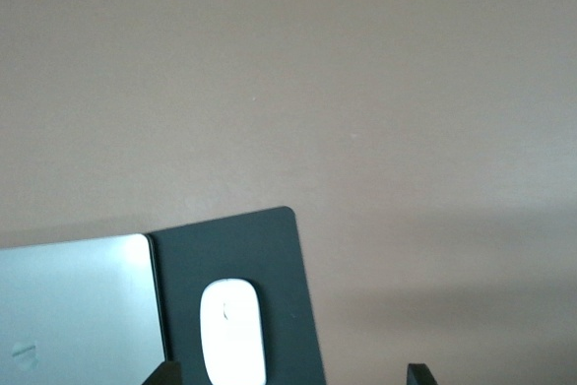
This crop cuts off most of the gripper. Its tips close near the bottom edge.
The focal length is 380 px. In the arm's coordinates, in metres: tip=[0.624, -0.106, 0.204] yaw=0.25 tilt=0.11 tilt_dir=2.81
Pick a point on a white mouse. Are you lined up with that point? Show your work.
White mouse: at (231, 335)
Spot straight below the gripper: (328, 297)
Offset right in the image ≈ -0.092 m
Offset up in the image ≈ -0.033 m
Image right, in the arm's axes = (cos(yaw), sin(yaw)) = (cos(0.25), sin(0.25)) = (0.969, 0.247)
Image up, in the arm's axes = (-sin(yaw), cos(yaw)) = (-0.247, 0.969)
Move = offset right · image right + offset up · image up = -0.092 · (0.969, 0.247) + (-0.033) · (-0.247, 0.969) = (-0.081, -0.055) m
Target = tip + move = (0.624, -0.106) + (-0.081, -0.055) = (0.543, -0.161) m
Distance to move = √((-0.081)² + (-0.055)²) = 0.098 m
Lined up (within 0.02 m)? 0.098 ≥ 0.02, so no
